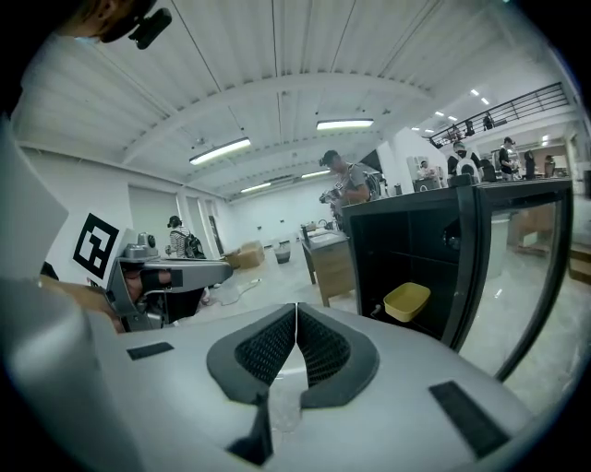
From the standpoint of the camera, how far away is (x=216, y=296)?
7.877 feet

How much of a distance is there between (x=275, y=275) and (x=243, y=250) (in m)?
1.732

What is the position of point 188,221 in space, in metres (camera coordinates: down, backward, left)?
(-0.371, -3.189, 2.874)

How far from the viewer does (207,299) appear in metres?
2.272

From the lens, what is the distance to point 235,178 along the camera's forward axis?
14.143 feet

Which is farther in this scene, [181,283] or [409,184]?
[409,184]

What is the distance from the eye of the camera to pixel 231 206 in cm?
486.4

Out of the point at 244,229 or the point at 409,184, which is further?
the point at 244,229

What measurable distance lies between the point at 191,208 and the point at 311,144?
3830 millimetres

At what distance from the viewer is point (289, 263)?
340.2cm

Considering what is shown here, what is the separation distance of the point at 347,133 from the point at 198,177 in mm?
4209

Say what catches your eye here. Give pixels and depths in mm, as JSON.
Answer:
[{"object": "container", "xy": [406, 301], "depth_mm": 399}]

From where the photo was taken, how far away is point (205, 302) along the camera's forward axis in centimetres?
214.1

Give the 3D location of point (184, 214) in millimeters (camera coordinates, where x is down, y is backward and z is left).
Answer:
(-560, -3079, 2950)

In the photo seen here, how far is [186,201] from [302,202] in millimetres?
3739

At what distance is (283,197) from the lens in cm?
492.4

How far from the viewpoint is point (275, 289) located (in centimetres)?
223.5

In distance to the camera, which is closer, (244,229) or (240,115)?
(240,115)
